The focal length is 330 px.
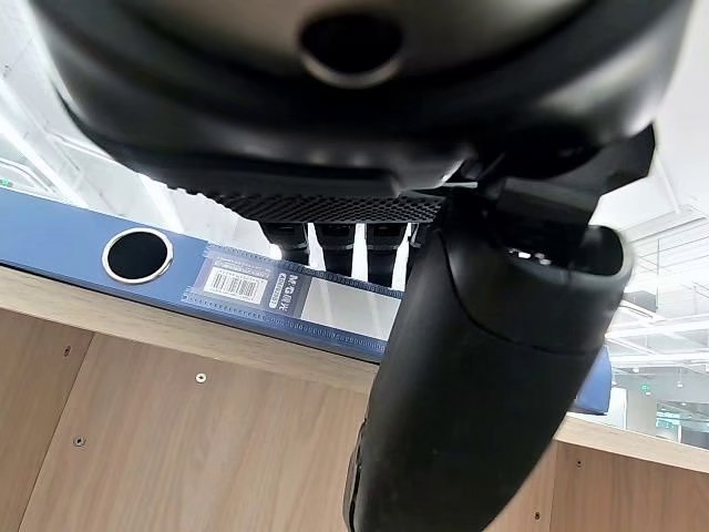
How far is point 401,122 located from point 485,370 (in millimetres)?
44

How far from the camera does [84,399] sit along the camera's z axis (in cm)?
32.8

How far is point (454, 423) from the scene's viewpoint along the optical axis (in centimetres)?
6.7

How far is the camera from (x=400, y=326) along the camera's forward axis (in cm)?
7.5

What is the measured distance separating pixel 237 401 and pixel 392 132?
37.5 centimetres

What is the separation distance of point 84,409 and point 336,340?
33.5cm

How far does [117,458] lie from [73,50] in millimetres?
417

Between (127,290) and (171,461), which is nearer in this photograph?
(127,290)

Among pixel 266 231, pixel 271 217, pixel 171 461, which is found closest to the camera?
pixel 271 217

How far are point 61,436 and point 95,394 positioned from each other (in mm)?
50

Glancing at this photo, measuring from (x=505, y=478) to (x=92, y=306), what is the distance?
0.520 feet

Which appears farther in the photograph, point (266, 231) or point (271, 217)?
point (266, 231)

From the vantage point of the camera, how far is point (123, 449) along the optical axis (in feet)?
1.098

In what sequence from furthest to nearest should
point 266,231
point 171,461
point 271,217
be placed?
point 171,461
point 266,231
point 271,217

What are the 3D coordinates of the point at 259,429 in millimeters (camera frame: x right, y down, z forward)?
(-118, 162, 362)

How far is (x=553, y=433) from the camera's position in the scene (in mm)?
64

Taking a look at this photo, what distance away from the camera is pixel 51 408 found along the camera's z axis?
312 millimetres

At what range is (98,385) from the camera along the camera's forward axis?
33.0 cm

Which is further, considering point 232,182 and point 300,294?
point 300,294

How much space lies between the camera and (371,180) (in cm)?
5.8

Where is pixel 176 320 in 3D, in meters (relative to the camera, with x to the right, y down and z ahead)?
(-0.081, 0.018, 0.142)

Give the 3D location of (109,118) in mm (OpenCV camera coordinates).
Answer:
(-37, -23, 49)

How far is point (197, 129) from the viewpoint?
0.050 metres
